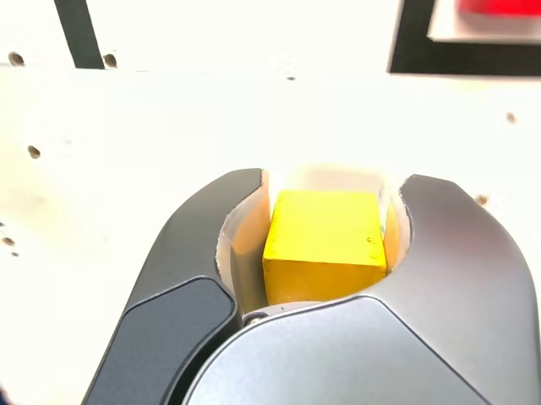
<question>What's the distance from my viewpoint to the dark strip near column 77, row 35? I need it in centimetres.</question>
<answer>19.5 centimetres.</answer>
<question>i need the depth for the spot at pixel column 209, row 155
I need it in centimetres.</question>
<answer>22.6 centimetres.</answer>
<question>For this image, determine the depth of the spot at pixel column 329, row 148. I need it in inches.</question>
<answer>8.3 inches.</answer>
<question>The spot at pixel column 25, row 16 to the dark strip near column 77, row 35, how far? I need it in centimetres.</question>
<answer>3.1 centimetres.</answer>
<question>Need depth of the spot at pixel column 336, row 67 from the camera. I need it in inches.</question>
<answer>7.2 inches.</answer>
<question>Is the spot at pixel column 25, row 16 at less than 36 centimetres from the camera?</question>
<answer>Yes.</answer>
